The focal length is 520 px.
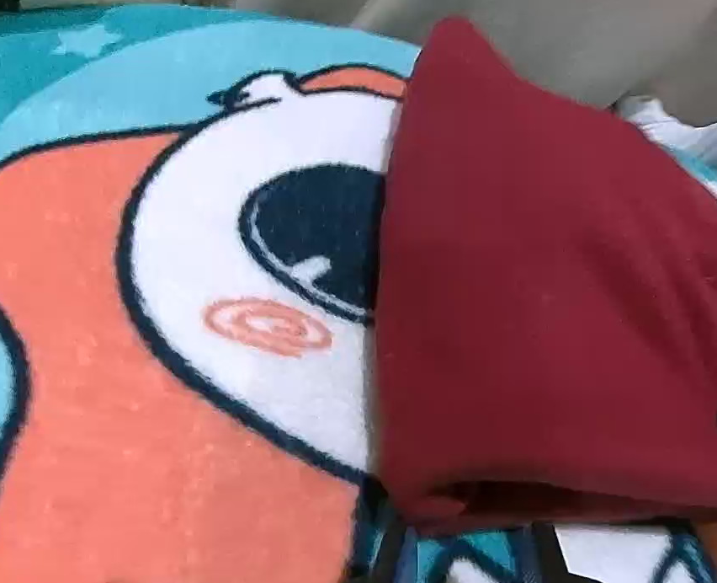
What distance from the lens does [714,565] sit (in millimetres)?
167

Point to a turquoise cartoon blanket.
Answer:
(121, 473)

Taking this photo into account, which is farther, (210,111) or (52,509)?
(210,111)

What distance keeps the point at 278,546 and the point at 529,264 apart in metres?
0.12

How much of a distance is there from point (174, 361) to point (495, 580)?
0.457ft

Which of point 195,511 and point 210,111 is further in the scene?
point 210,111

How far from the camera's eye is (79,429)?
0.16 m

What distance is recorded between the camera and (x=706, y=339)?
0.550 feet

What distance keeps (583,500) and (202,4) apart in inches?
19.36

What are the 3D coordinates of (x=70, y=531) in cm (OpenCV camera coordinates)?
(-9.9, 6.9, 13.8)

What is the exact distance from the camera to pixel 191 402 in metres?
0.17

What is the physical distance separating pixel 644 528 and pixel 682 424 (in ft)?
0.19

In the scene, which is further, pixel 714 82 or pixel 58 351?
pixel 714 82

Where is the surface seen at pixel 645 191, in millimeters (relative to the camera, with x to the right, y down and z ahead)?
(120, -49, 198)

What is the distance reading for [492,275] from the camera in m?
0.16

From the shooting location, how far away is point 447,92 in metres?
0.23

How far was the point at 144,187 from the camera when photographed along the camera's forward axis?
233 millimetres

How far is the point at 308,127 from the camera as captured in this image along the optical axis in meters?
0.28

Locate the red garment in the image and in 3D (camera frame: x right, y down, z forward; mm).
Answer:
[559,305], at (65, 3, 160)
